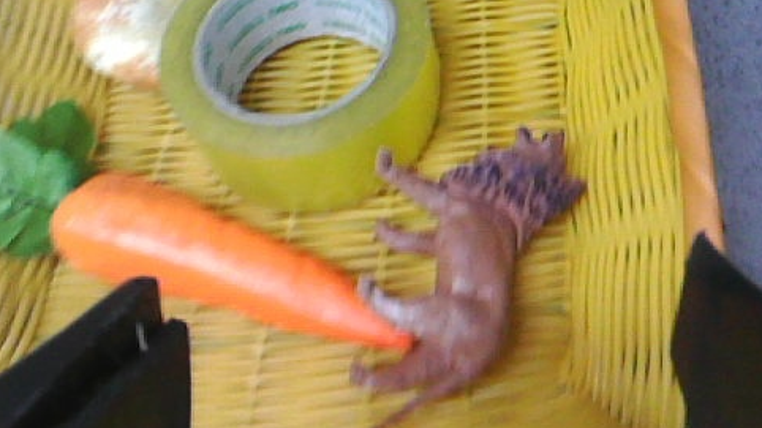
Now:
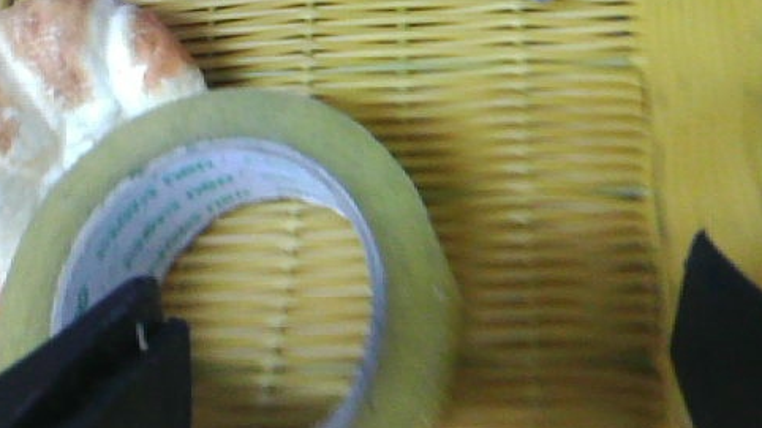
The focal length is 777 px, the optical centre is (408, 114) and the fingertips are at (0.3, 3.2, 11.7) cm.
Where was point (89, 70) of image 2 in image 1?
out of view
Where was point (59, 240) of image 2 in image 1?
[198, 11]
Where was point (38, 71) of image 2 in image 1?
out of view
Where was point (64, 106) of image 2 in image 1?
out of view
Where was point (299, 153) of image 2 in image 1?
out of view
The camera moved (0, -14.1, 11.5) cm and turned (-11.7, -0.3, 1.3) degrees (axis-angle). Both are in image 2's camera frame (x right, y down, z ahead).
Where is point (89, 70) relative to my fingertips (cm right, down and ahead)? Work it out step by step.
In image 1: out of view, so can't triangulate
Depth by eye ~ 23.2 cm
Right of the camera = (x - centre x) * depth / focal length = (89 - 408) * 23.2 / 777 = -9.5 cm
Down from the camera = (y - centre y) * depth / focal length = (70 - 114) * 23.2 / 777 = -1.3 cm
Offset = (right, down, depth) - fingertips = (-9.5, -1.3, 23.2) - (0.3, 3.2, 11.7) = (-9.8, -4.5, 11.5) cm
Between the fingers? no
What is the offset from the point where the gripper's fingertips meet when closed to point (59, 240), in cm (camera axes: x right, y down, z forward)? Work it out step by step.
In image 1: (198, 11)
Lens distortion: small
Without the rotation = (198, 11) rotated by (11.7, 0.3, -1.3) degrees = (188, -152)
Parallax in y = -152 - 240 = -392 px
Pixels from centre = -152 - 114 = -266 px
Depth = (focal length * move down - pixels from centre * move ahead) / parallax = (777 * (-14.1) - (-266) * 11.5) / (-392) = (-10955.7 - (-3059)) / (-392) = -7896.7 / (-392) = 20.1 cm
Right of the camera = (x - centre x) * depth / focal length = (59 - 408) * 20.1 / 777 = -9.0 cm
Down from the camera = (y - centre y) * depth / focal length = (240 - 114) * 20.1 / 777 = 3.3 cm
Offset = (right, down, depth) - fingertips = (-9.0, 3.3, 20.1) - (0.3, 3.2, 11.7) = (-9.3, 0.1, 8.4) cm
Between the fingers? no
